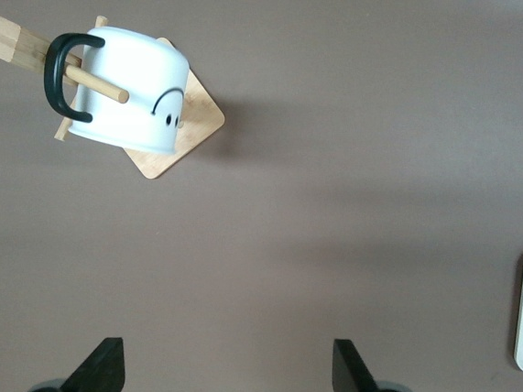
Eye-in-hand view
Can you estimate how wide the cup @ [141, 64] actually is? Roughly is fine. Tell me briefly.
I'd put it at 4 inches.
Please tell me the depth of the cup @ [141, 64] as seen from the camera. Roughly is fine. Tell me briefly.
About 10 inches from the camera.
